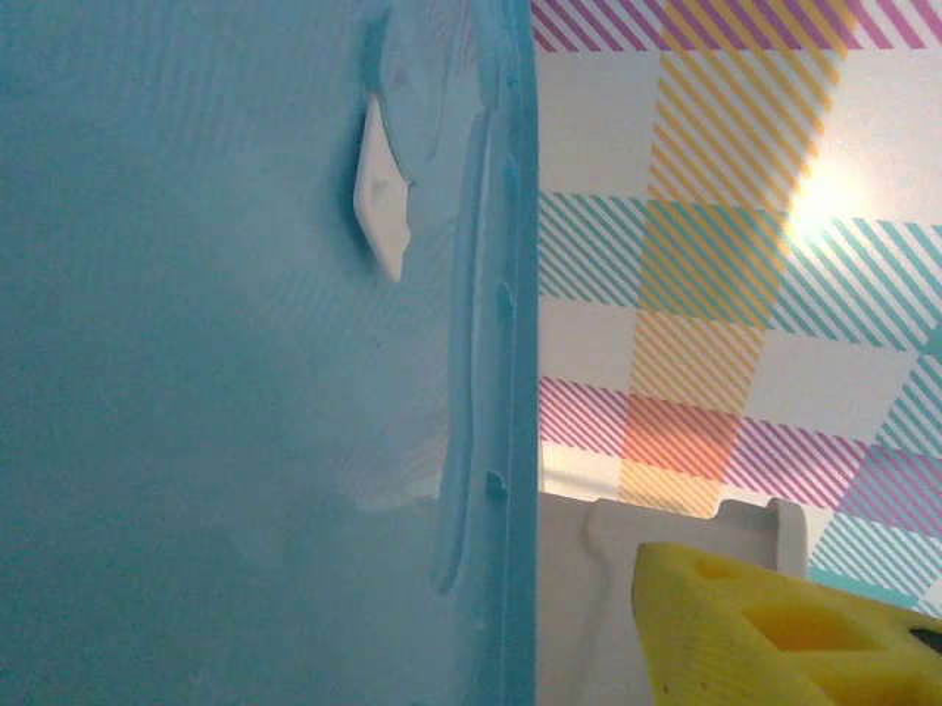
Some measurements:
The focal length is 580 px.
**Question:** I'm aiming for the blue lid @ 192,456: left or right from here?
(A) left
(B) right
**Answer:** A

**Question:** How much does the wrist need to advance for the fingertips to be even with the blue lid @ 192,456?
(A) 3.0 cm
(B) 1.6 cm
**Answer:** B

